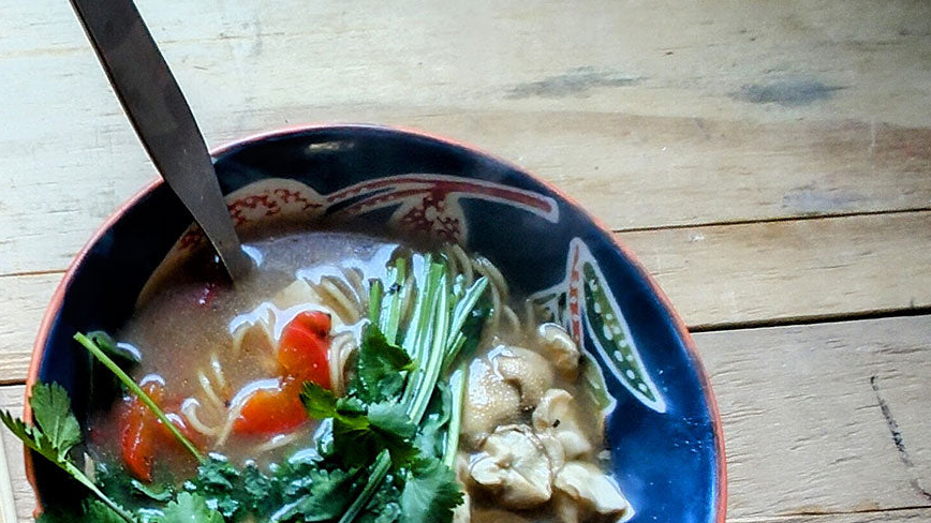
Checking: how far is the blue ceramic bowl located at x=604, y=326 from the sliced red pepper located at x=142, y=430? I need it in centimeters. 14.2
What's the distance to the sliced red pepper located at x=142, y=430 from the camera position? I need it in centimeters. 42.5
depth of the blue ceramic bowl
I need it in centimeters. 43.0
